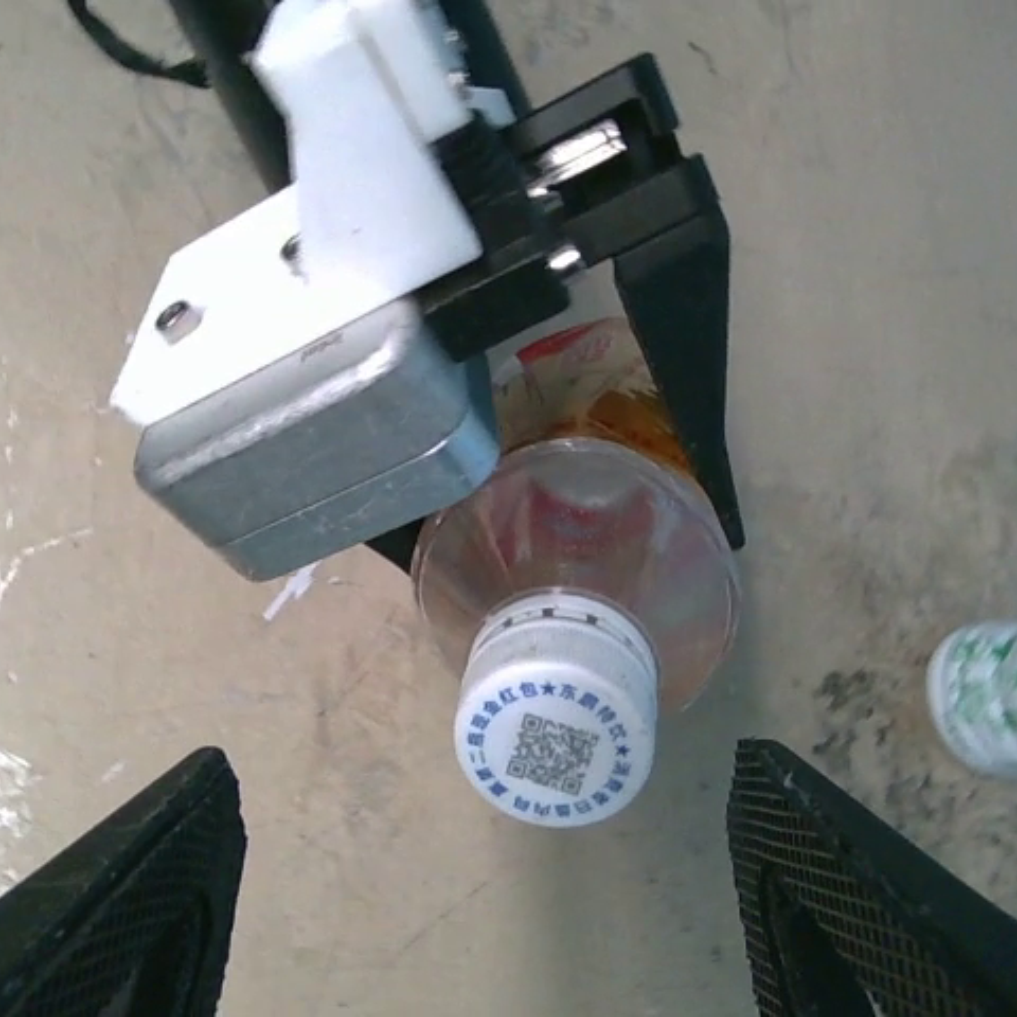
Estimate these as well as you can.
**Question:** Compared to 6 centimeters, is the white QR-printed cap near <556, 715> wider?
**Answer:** No.

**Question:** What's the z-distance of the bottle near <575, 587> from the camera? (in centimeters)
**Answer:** 13.3 centimeters.

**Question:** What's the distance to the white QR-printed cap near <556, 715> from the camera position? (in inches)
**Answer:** 4.6 inches.

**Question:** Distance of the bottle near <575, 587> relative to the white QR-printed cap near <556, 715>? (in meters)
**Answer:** 0.023 meters.

